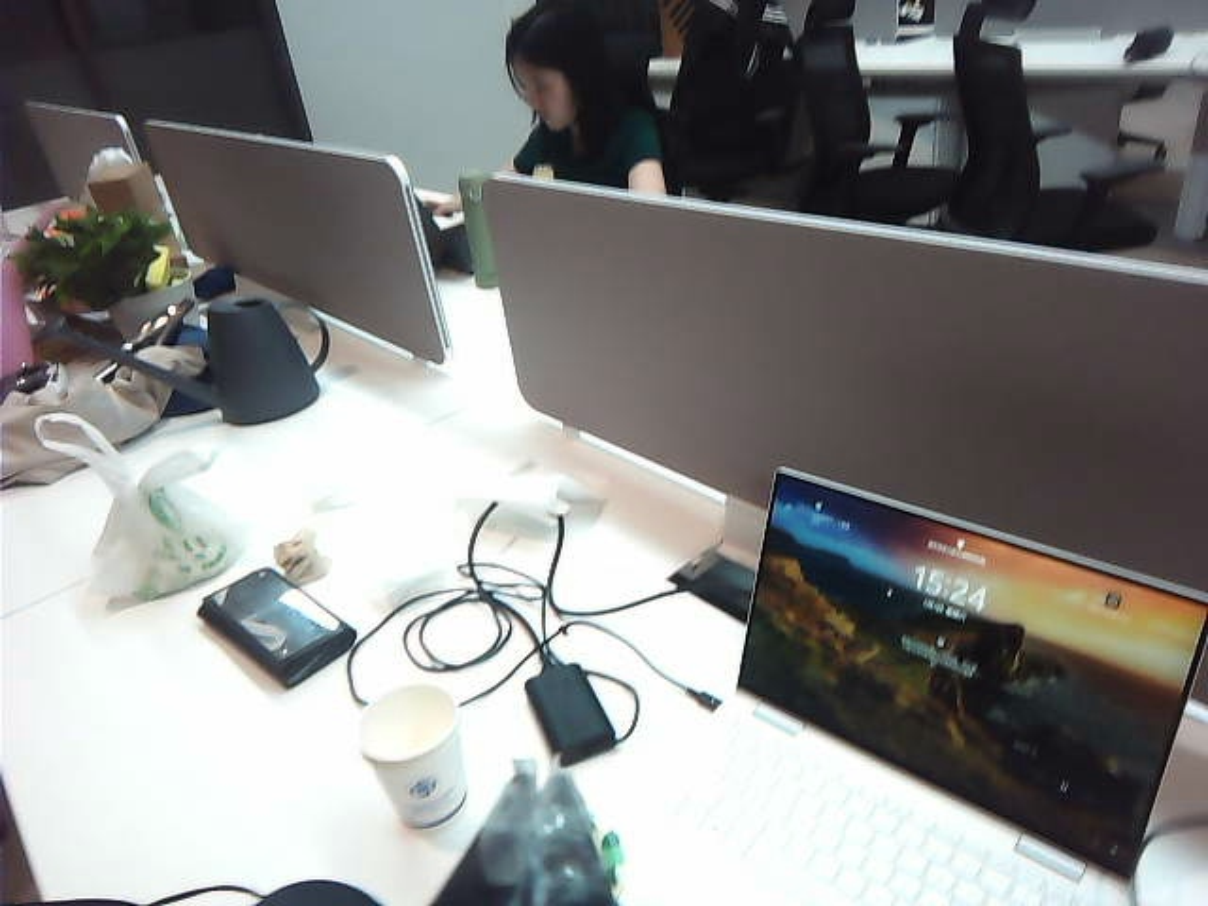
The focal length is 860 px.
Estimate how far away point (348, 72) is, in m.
4.034
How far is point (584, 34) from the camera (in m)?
2.029
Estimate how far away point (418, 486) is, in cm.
111.1
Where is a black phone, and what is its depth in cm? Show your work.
Location: (261, 612)
Opposite edges: (250, 656), (303, 591)
Size in pixels = sqrt((303 - 250)**2 + (656 - 591)**2) = 84 px
True size ~ 8.4 cm
Distance from the camera = focal length * true size / size in pixels = 860 * 8.4 / 84 = 86.0 cm
